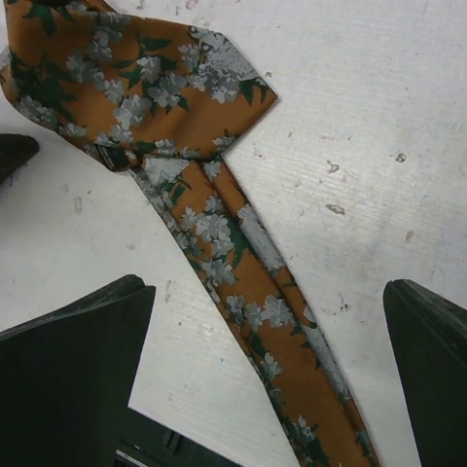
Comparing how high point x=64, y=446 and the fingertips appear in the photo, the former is lower.
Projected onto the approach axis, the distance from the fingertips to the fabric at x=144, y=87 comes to 14.2cm.
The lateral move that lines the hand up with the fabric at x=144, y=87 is 7.3cm left.
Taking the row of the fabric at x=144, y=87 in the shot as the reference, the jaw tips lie below it.
